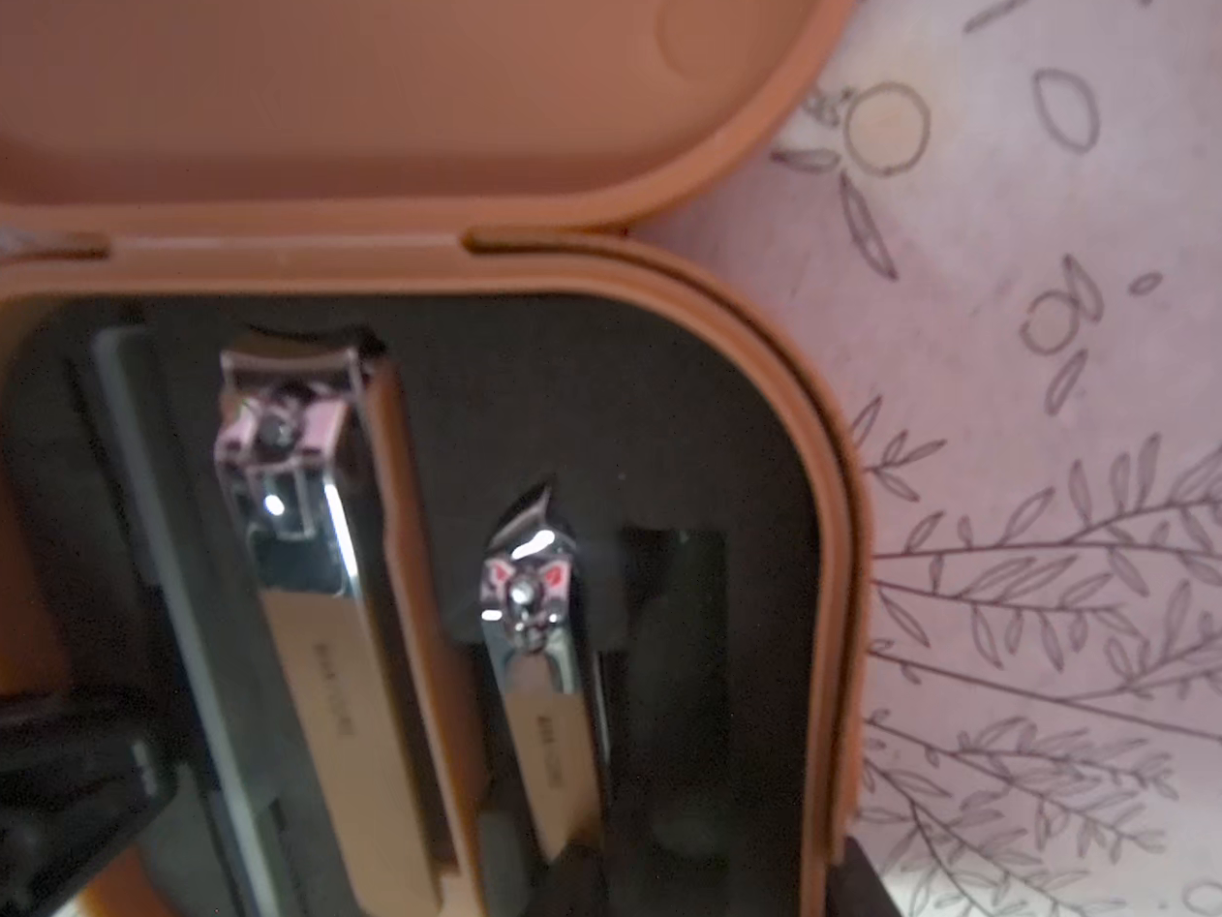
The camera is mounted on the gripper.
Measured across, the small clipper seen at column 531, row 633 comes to 11 millimeters.
